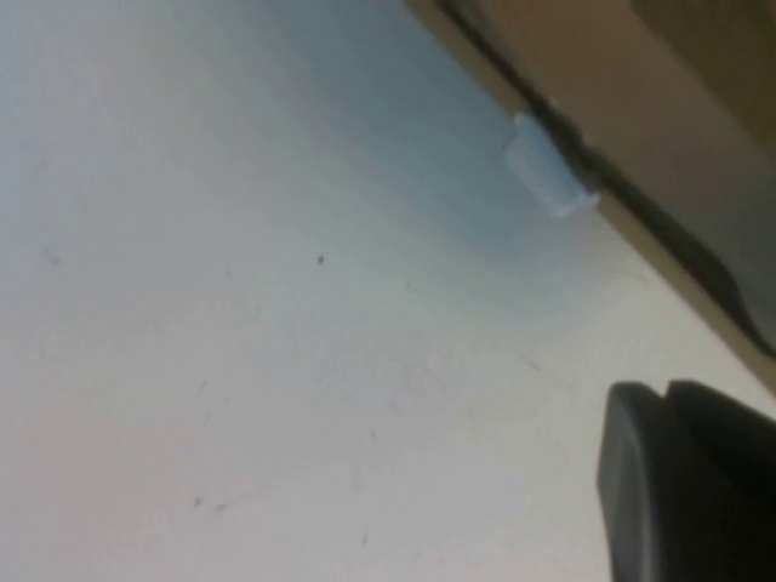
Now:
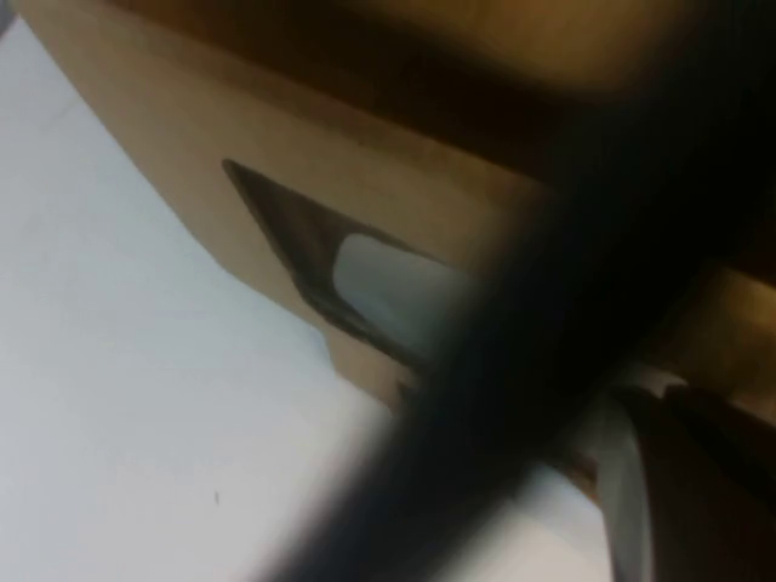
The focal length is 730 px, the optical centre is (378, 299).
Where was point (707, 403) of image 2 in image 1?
on the gripper
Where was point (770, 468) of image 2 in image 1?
on the gripper
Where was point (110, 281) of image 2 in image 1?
out of view
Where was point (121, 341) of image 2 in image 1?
out of view
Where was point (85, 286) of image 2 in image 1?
out of view
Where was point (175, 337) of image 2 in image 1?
out of view
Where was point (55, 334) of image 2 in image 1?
out of view
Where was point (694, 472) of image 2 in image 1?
on the gripper
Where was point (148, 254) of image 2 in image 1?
out of view
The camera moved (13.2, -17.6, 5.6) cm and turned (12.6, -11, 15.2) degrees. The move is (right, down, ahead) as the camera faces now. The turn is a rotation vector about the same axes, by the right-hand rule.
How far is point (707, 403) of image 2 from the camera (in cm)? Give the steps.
Same point in image 1: it moves with the camera, so can't triangulate
Depth by eye ~ 10.1 cm
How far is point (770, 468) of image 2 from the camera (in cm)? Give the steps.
Same point in image 1: it moves with the camera, so can't triangulate
Depth by eye ~ 7.9 cm
